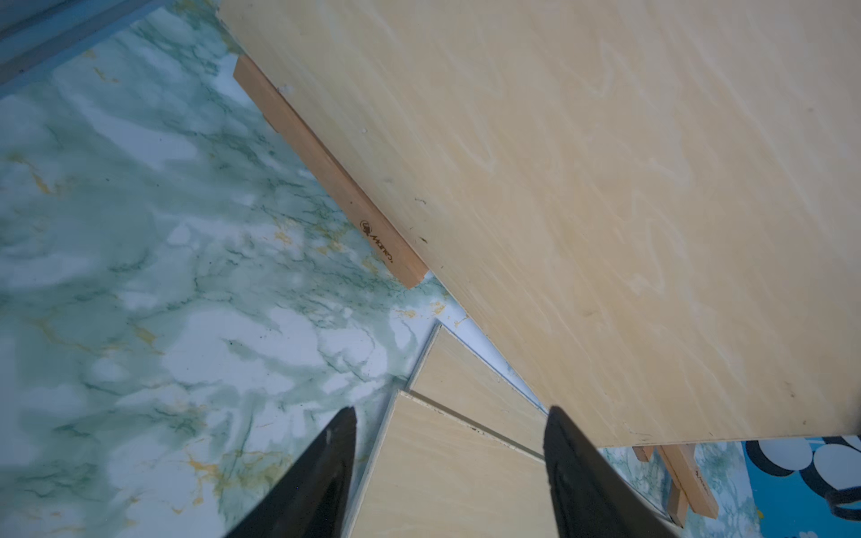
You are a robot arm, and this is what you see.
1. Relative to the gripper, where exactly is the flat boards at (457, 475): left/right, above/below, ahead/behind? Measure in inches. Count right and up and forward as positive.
+0.4, -7.3, +3.4
